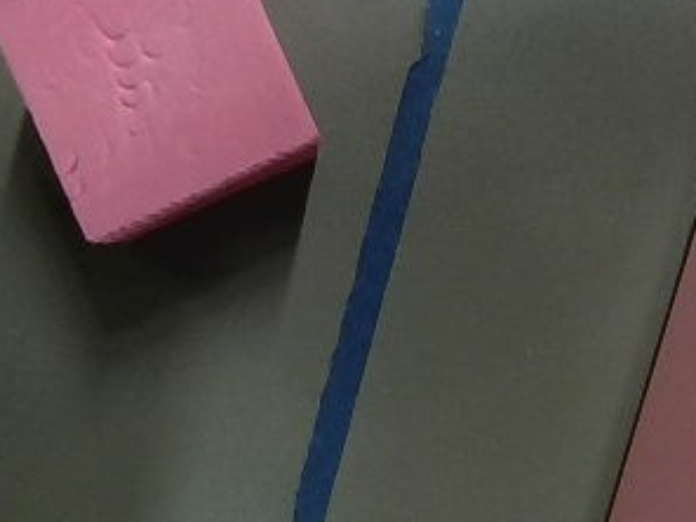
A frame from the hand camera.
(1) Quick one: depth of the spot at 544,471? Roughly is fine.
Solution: Roughly 30 cm from the viewpoint.
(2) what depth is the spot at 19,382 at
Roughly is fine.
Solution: I'd say 30 cm.
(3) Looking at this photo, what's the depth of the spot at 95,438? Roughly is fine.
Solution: I'd estimate 30 cm.
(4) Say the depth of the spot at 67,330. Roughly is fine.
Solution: It's about 30 cm away.
